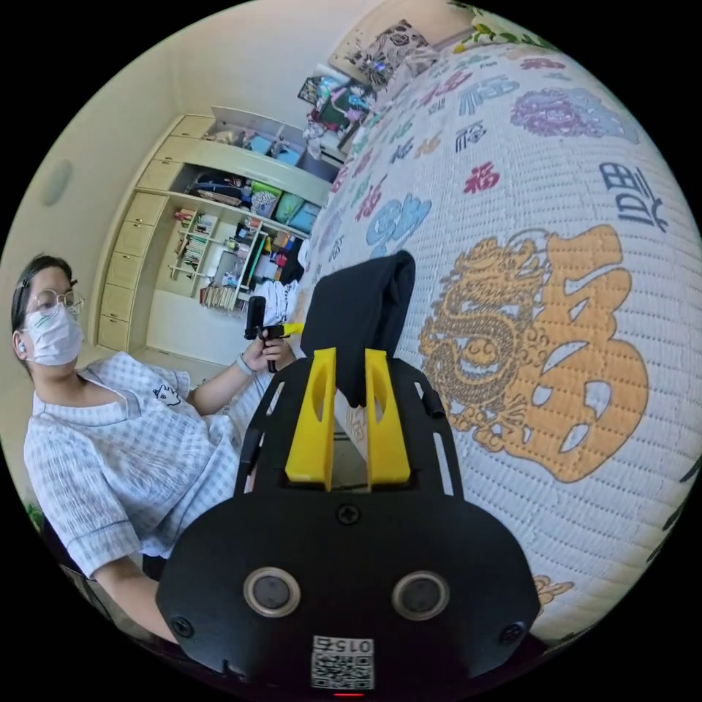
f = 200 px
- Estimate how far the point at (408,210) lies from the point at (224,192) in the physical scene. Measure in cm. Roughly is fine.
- 272cm
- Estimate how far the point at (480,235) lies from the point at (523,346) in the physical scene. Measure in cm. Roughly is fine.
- 11cm
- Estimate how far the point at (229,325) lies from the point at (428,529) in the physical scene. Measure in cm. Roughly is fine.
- 319cm
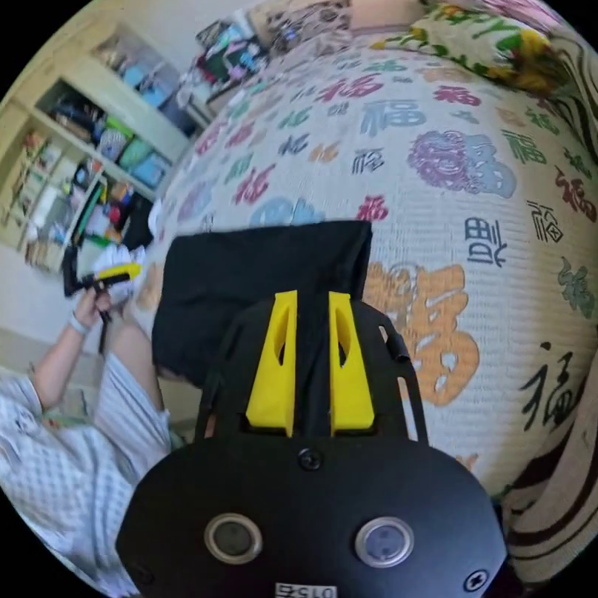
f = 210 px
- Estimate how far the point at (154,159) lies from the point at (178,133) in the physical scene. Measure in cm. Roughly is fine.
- 42cm
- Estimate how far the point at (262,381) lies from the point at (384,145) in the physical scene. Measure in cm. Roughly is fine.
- 41cm
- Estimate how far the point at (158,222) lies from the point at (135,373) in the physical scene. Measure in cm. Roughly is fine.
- 55cm
